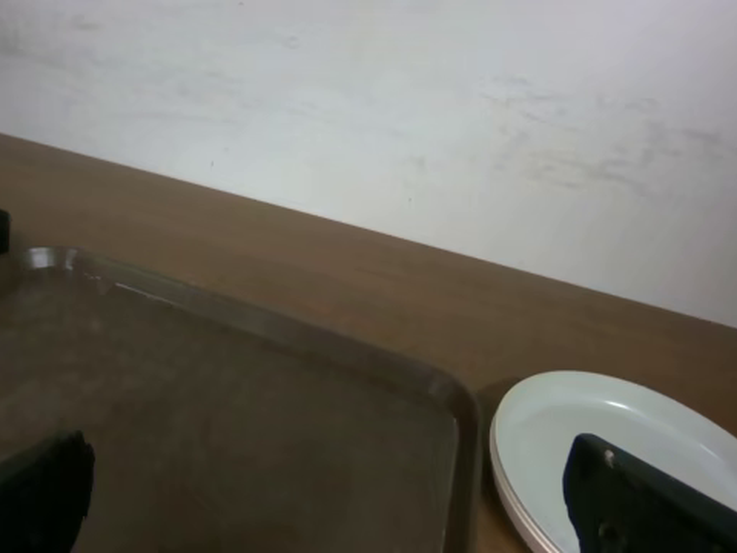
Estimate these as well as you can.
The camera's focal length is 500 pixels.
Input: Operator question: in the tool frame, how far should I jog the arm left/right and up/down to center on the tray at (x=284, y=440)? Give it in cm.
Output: left by 2.7 cm, then down by 15.6 cm
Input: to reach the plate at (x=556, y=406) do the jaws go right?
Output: yes
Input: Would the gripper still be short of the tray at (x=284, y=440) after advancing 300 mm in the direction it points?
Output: no
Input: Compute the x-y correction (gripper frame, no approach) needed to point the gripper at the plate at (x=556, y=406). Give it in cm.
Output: right by 17.3 cm, then down by 17.5 cm
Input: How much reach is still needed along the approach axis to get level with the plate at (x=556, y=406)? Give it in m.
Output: 0.230 m
